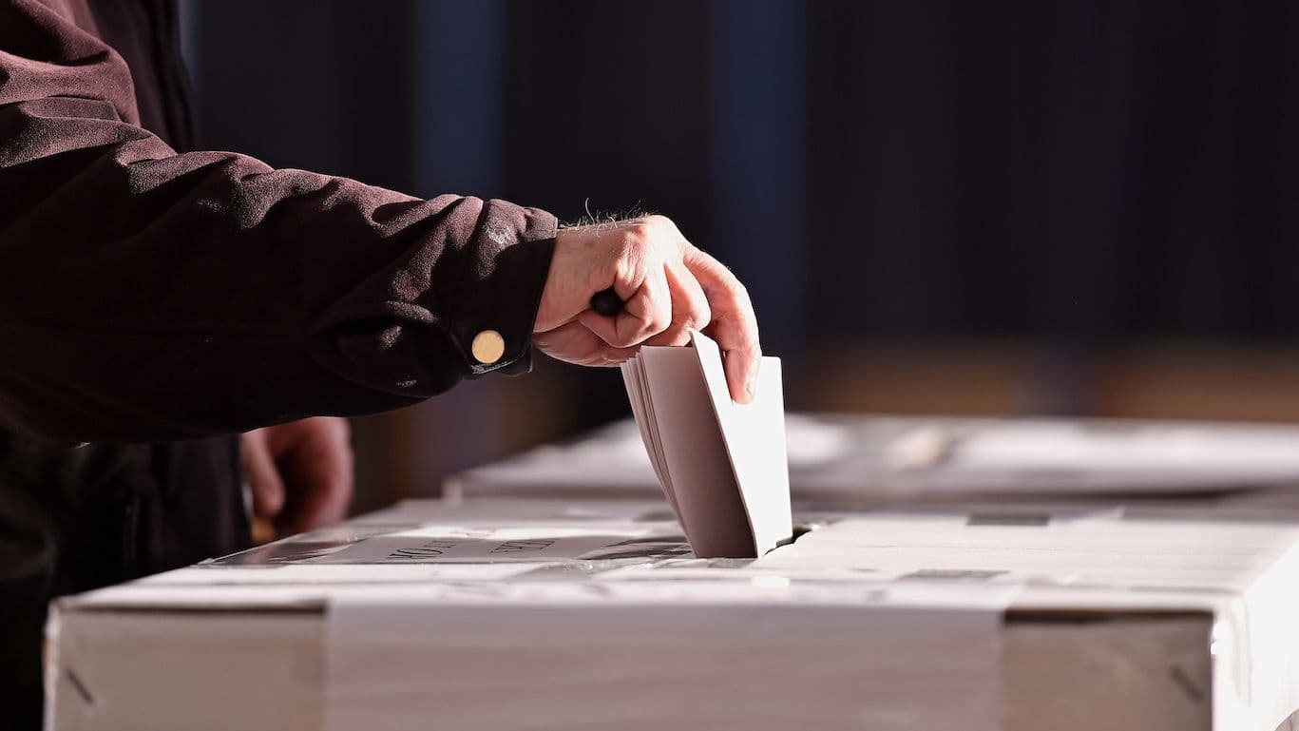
lens-to-jacket cuff near <503, 288> distance: 5 feet
Euclidean distance the point at <692, 390> to the point at <160, 278>: 1 foot
depth of the white ballot paper near <714, 447>: 5 feet
